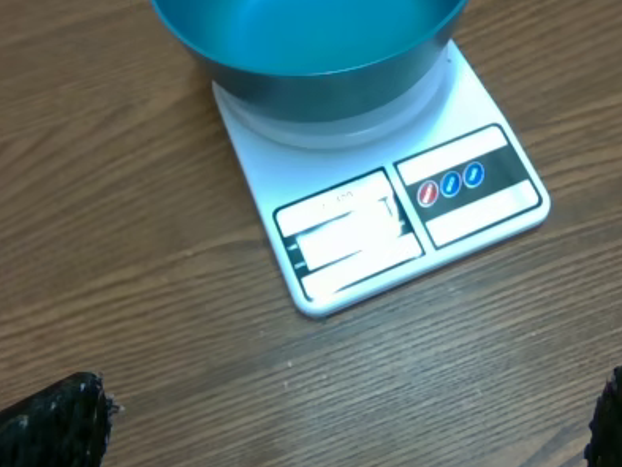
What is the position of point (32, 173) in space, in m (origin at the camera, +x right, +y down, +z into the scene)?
(-0.177, -0.039, 0.344)

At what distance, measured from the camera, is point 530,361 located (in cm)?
25.7

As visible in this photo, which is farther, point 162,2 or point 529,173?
point 529,173

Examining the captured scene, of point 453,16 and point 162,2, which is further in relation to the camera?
point 162,2

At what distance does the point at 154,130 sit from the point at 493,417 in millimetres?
267

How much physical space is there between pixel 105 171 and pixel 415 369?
0.740ft

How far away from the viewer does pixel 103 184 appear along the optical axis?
1.092ft

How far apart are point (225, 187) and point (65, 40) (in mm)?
183

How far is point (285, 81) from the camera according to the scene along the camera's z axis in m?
0.224

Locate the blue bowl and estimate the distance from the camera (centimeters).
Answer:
[312,8], 31.3 centimeters

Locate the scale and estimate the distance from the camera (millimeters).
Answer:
[382, 197], 282 millimeters

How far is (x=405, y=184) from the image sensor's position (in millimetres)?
283

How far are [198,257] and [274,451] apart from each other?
0.377ft

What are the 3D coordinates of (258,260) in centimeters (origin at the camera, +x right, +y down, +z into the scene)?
(-2.9, 1.5, 29.9)

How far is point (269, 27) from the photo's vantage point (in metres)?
0.311

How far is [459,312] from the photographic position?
27.2 centimetres

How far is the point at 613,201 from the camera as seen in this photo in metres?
0.285

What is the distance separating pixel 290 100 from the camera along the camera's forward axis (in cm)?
24.1

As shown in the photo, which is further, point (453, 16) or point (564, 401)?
point (564, 401)
